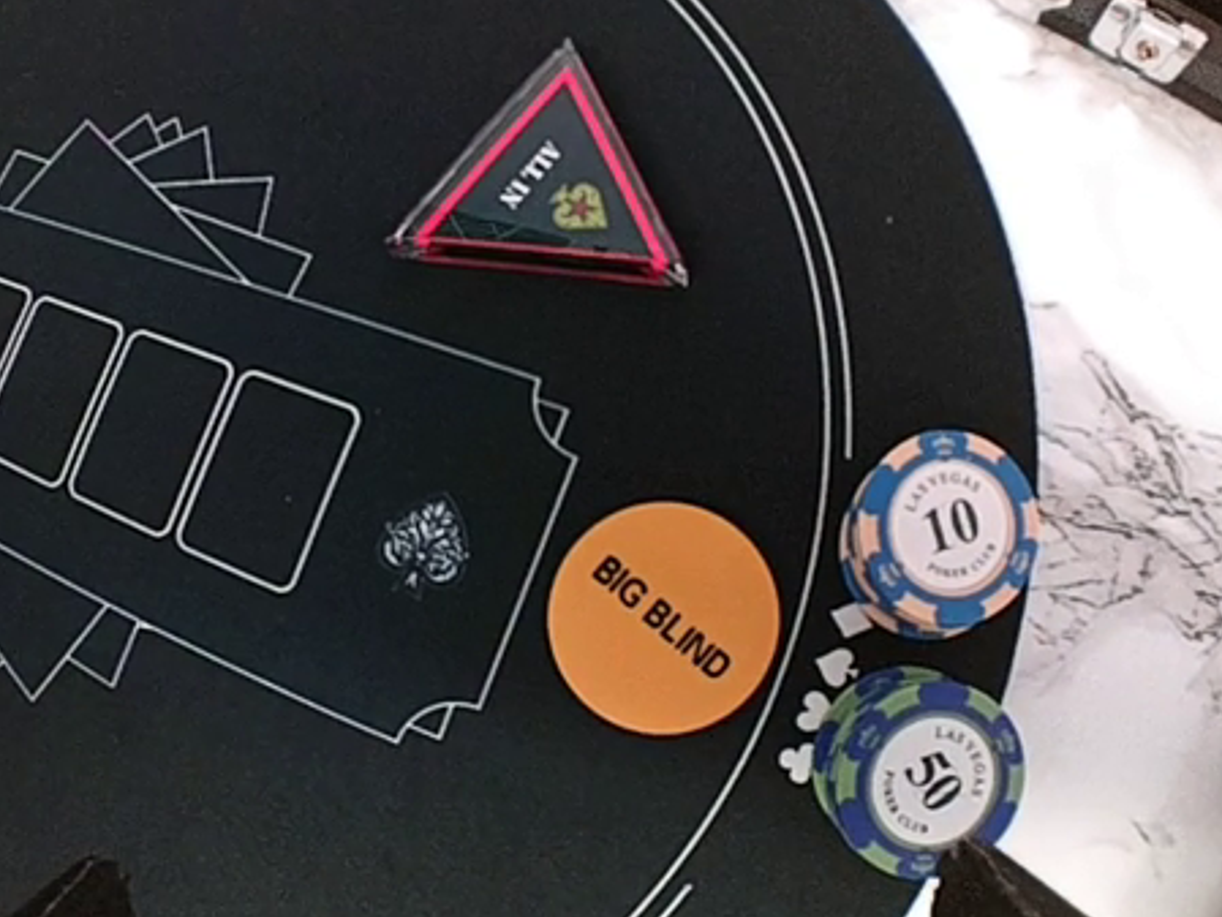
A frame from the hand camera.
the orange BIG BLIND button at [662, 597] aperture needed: 4.8 centimeters
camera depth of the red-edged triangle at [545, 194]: 21.4 centimeters
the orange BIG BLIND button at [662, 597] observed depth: 19.4 centimeters
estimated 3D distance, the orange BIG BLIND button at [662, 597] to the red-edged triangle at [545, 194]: 9.5 centimeters
